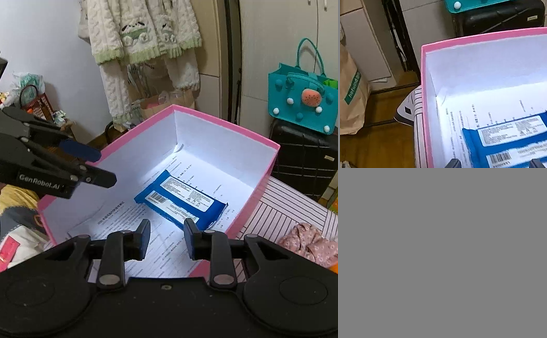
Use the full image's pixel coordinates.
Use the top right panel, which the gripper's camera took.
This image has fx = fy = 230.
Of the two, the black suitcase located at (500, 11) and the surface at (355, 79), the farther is the surface at (355, 79).
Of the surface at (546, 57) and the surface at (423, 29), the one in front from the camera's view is the surface at (546, 57).
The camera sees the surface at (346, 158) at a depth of 111.0 cm.
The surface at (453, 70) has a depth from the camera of 33.1 cm.
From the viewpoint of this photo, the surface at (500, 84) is 35.8 cm away.
